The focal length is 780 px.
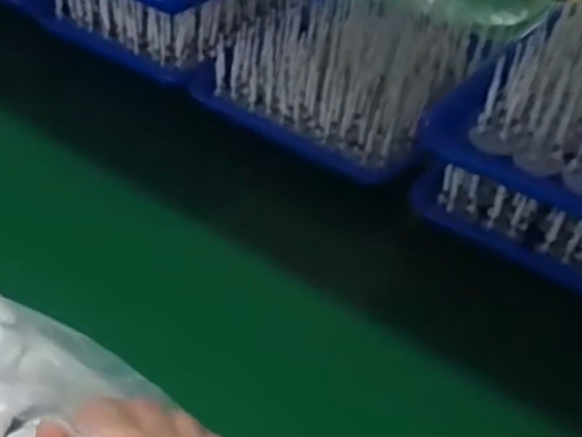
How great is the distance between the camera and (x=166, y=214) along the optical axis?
2.748 feet

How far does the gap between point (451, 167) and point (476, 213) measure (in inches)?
1.80

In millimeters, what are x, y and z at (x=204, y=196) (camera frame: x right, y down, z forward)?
(-95, -22, 833)

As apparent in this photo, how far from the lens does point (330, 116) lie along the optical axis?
74.6 cm

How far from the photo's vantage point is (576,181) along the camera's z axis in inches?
24.12

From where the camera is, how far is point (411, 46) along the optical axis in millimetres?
840

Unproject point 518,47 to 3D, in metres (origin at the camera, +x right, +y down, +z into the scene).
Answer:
(0.179, -0.134, 0.648)

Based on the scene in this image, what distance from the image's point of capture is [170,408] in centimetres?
45.5

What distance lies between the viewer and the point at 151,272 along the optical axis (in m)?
0.840

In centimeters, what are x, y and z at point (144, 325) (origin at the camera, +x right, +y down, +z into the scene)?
(-16.3, 11.9, 84.0)

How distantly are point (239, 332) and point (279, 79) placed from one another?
0.918 ft

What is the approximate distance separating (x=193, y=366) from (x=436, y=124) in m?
0.379

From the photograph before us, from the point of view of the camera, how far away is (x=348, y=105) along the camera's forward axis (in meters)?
0.742

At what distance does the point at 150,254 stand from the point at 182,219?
0.053 m

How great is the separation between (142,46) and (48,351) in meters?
0.423

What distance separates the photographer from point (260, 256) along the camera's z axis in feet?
2.769

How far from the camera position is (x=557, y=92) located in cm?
61.8

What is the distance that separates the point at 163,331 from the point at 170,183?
162 millimetres
